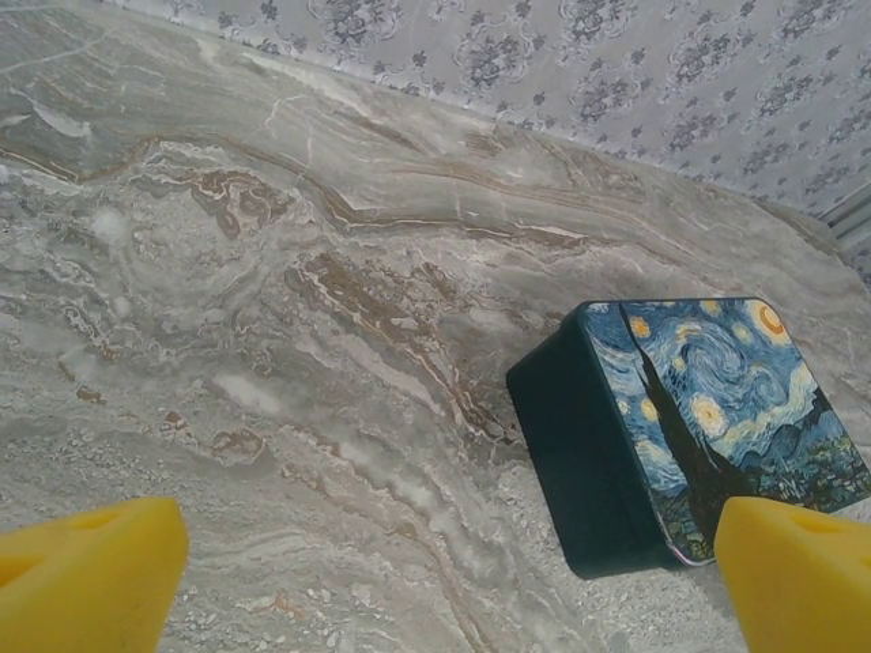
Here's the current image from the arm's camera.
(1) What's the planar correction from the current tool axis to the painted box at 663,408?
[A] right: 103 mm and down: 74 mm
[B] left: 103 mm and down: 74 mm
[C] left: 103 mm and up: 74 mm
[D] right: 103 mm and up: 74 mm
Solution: [A]
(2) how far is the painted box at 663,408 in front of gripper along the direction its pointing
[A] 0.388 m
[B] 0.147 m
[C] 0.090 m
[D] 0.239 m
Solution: [B]
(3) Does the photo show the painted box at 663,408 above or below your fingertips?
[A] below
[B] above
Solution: [B]
